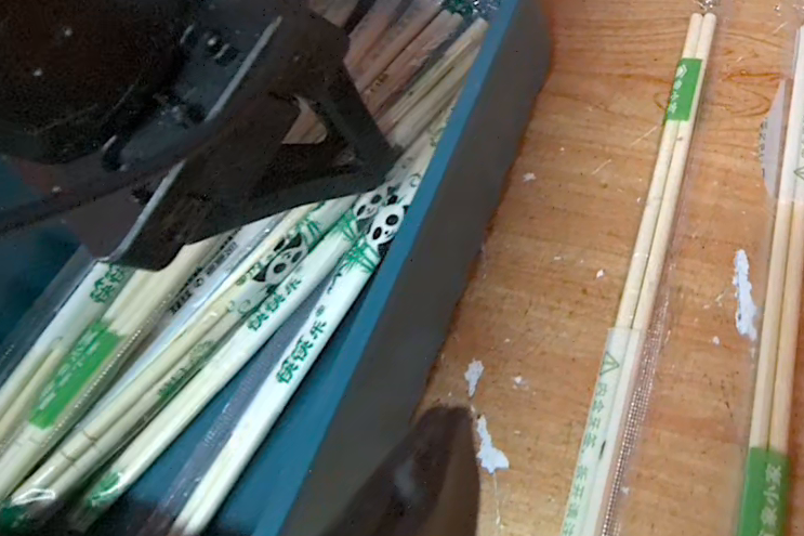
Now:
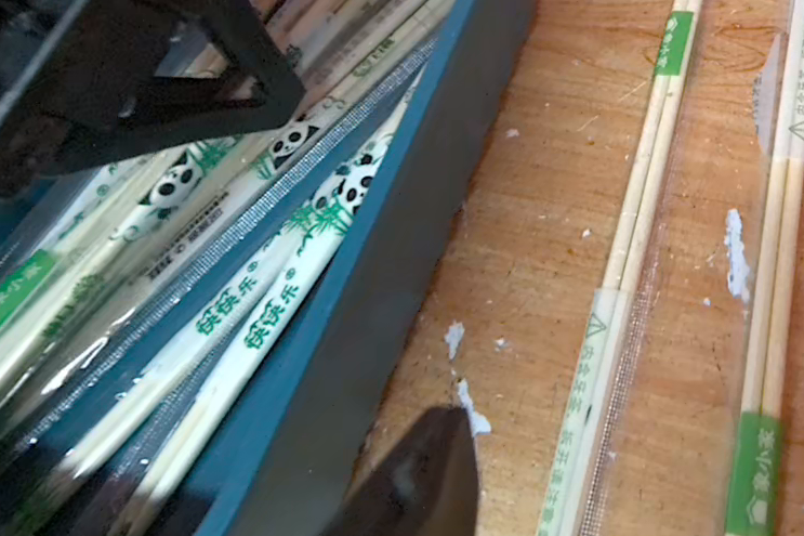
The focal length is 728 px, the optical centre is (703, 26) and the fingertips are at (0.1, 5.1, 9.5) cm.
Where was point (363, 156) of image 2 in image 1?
[389, 196]
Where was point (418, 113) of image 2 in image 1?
[444, 157]
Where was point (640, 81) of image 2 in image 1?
[651, 126]
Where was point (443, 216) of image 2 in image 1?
[464, 256]
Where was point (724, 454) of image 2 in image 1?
[733, 489]
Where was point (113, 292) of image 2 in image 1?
[155, 332]
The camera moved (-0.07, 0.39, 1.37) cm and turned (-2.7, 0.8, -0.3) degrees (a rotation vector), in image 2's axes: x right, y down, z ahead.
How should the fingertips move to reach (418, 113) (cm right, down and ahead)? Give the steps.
Same point in image 1: (444, 157)
Lens distortion: small
Corrected for the turn = (444, 157) rotated by (2.7, -0.8, 0.3) degrees = (434, 121)
Parallax in x = 434 - 418 = 16 px
Pixels from centre = 434 - 703 = -269 px
Depth = (focal length * move right - pixels from centre * move ahead) / parallax = (728 * (-0.07) - (-269) * 1.37) / 16 = (-50.96 - (-368.53)) / 16 = 317.57 / 16 = 19.8 cm
Right of the camera: about -7.8 cm
Down from the camera: about 2.2 cm
Offset = (right, down, depth) - fingertips = (-7.8, 2.2, 19.8) - (0.1, 5.1, 9.5) = (-7.9, -2.9, 10.3) cm
If I closed now, would that point be between the fingertips? no
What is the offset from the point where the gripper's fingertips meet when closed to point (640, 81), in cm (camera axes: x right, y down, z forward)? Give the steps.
Same point in image 1: (651, 126)
Lens distortion: small, but non-square pixels can throw off triangulation
Depth by eye: about 27.1 cm
Right of the camera: about -2.4 cm
Down from the camera: about 1.9 cm
Offset = (right, down, depth) - fingertips = (-2.4, 1.9, 27.1) - (0.1, 5.1, 9.5) = (-2.5, -3.2, 17.6) cm
If I closed now, would that point be between the fingertips? no
